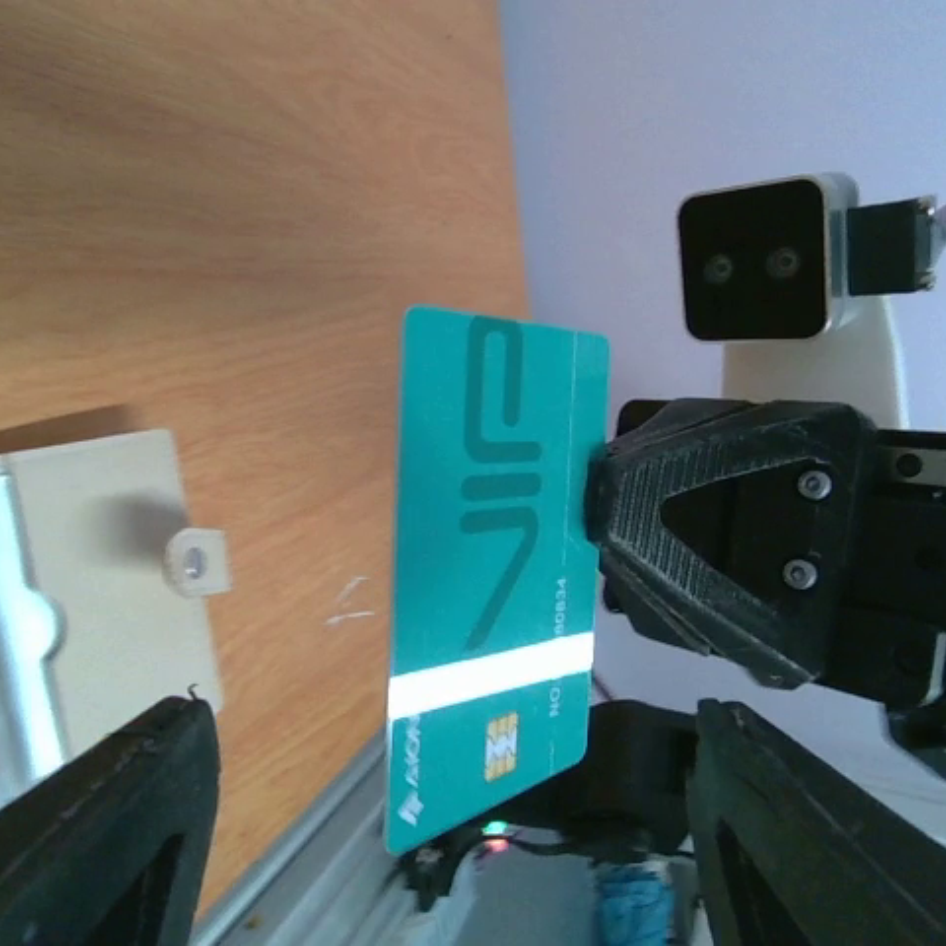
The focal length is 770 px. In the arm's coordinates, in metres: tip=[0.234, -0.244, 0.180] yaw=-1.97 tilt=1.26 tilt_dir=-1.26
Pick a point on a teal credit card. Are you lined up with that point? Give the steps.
Teal credit card: at (503, 399)
Spot straight below the gripper: left of the picture
Error right in the picture ~ 0.024 m
Error up in the picture ~ 0.051 m
Picture right, in the arm's axes = (cos(yaw), sin(yaw)) = (cos(-1.97), sin(-1.97)) = (-0.389, -0.921)
Picture up, in the arm's axes = (-sin(yaw), cos(yaw)) = (0.921, -0.389)
Move = error right * picture right + error up * picture up = 0.024 * (-0.389, -0.921) + 0.051 * (0.921, -0.389) = (0.038, -0.042) m
Goal = tip + move = (0.234, -0.244) + (0.038, -0.042) = (0.272, -0.286) m
Length of the move = sqrt(0.038**2 + (-0.042)**2) = 0.057 m
Lined up (within 0.02 m)? 0.057 >= 0.02, so no
